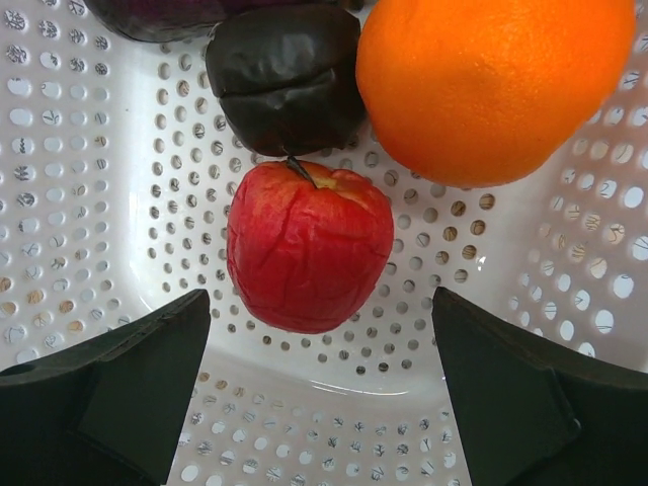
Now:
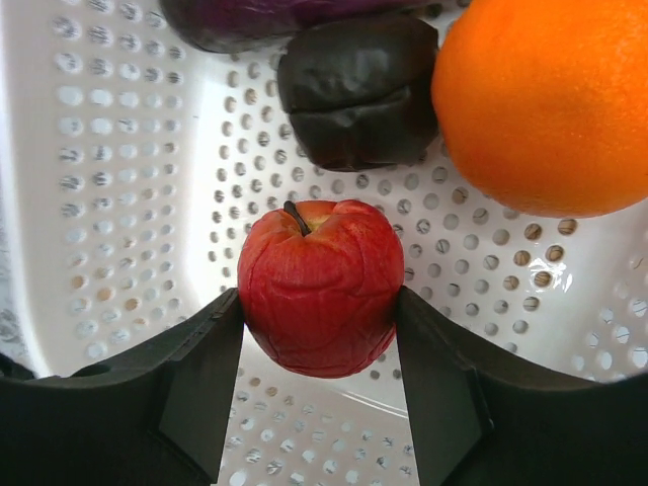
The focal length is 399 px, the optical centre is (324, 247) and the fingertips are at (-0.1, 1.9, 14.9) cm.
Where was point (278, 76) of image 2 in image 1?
[208, 62]
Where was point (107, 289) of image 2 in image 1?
[37, 291]
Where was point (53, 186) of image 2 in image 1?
out of view
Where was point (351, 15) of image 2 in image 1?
[277, 2]
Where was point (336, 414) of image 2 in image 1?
[288, 400]
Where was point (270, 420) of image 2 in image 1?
[221, 413]
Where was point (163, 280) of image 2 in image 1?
[100, 281]
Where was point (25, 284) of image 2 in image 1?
out of view
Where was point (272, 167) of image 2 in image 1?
[210, 159]
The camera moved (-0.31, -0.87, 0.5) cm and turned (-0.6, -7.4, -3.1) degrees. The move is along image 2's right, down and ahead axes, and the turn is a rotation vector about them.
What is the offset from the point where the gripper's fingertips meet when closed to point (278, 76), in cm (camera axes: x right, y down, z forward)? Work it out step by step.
Same point in image 1: (208, 62)
Lens distortion: small
With the camera's turn undone = (208, 62) rotated by (0.6, 7.4, 3.1) degrees = (272, 57)
Parallax in y = 57 - 76 = -19 px
Pixels from centre = 57 - 247 = -190 px
Depth = (focal length * move down - pixels from centre * move ahead) / parallax = (399 * (-0.87) - (-190) * 0.5) / (-19) = (-347.13 - (-95)) / (-19) = -252.13 / (-19) = 13.3 cm
Right of the camera = (x - centre x) * depth / focal length = (278 - 324) * 13.3 / 399 = -1.5 cm
Down from the camera = (y - centre y) * depth / focal length = (76 - 247) * 13.3 / 399 = -5.7 cm
From the fingertips = (right, down, depth) - fingertips = (-1.5, -5.7, 13.3) - (-0.1, 1.9, 14.9) = (-1.4, -7.6, -1.6) cm
Between the fingers? no
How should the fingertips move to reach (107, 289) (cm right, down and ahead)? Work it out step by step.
Same point in image 1: (37, 291)
Lens distortion: small
With the camera's turn undone = (37, 291) rotated by (0.6, 7.4, 3.1) degrees = (107, 270)
Parallax in y = 270 - 289 = -19 px
Pixels from centre = 270 - 247 = 23 px
Depth = (focal length * move down - pixels from centre * move ahead) / parallax = (399 * (-0.87) - 23 * 0.5) / (-19) = (-347.13 - 11.5) / (-19) = -358.63 / (-19) = 18.9 cm
Right of the camera = (x - centre x) * depth / focal length = (107 - 324) * 18.9 / 399 = -10.3 cm
Down from the camera = (y - centre y) * depth / focal length = (289 - 247) * 18.9 / 399 = 2.0 cm
From the fingertips = (right, down, depth) - fingertips = (-10.3, 2.0, 18.9) - (-0.1, 1.9, 14.9) = (-10.2, 0.1, 4.0) cm
Between the fingers? no
